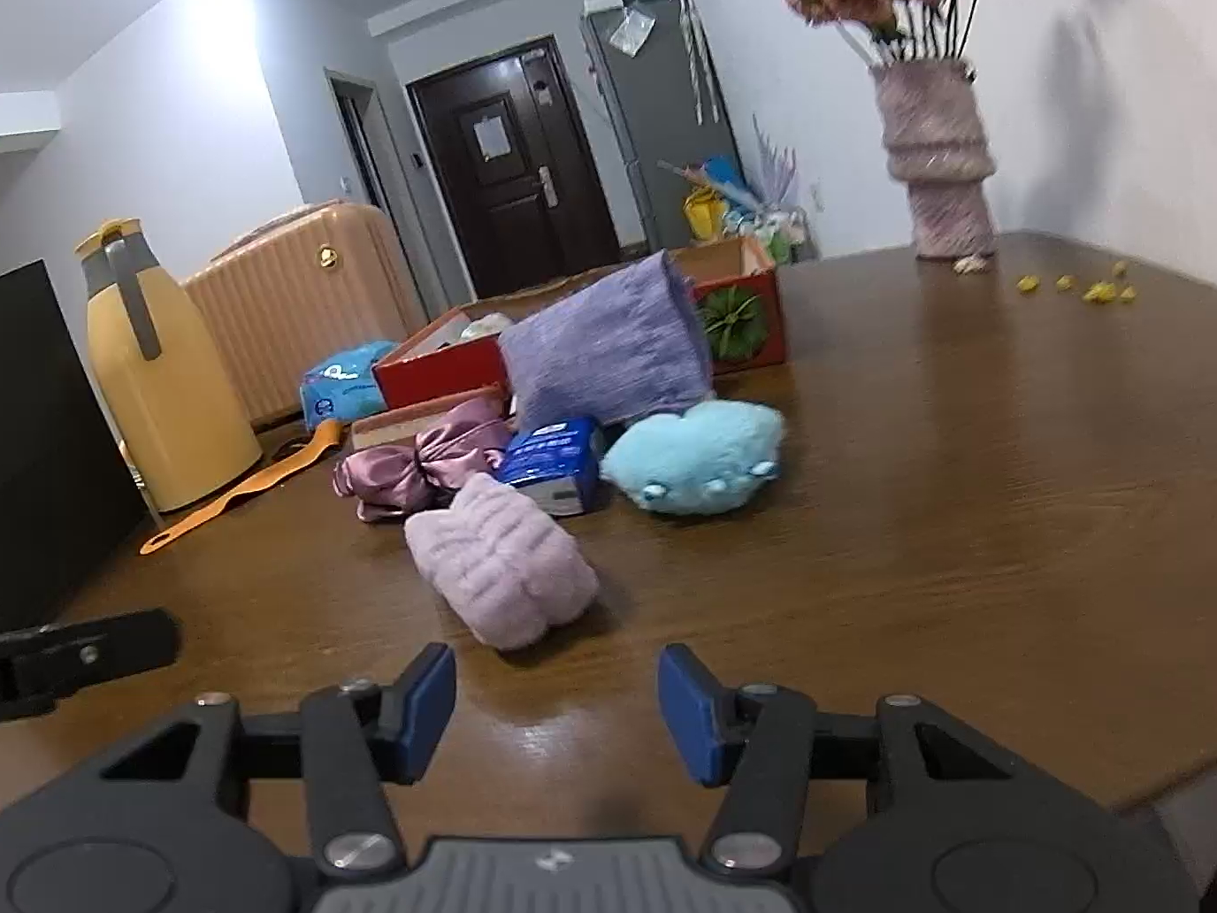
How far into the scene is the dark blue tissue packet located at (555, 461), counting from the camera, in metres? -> Along the camera's viewing axis, the dark blue tissue packet located at (555, 461) is 0.352 m out.
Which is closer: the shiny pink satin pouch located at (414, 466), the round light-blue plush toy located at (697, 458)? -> Depth-wise, of the shiny pink satin pouch located at (414, 466) and the round light-blue plush toy located at (697, 458), the nearer is the round light-blue plush toy.
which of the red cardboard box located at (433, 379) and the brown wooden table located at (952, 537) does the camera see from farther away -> Depth comparison of the red cardboard box located at (433, 379) and the brown wooden table located at (952, 537): the farther is the red cardboard box.
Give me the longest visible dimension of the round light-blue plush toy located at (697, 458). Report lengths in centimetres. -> In real life, the round light-blue plush toy located at (697, 458) is about 9.1 cm long.
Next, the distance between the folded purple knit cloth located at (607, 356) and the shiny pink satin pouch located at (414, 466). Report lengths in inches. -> distance from the folded purple knit cloth located at (607, 356) to the shiny pink satin pouch located at (414, 466) is roughly 5.4 in
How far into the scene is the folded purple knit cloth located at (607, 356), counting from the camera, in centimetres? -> From the viewpoint of this photo, the folded purple knit cloth located at (607, 356) is 36.7 cm away.
